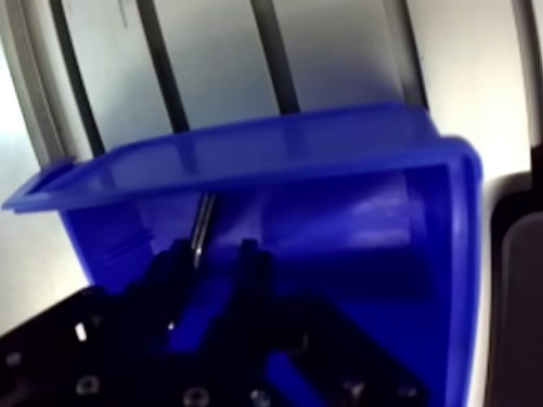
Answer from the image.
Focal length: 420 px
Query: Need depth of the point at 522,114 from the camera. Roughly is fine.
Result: 14 cm
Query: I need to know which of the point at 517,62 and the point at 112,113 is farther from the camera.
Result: the point at 112,113
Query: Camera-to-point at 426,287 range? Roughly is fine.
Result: 17 cm
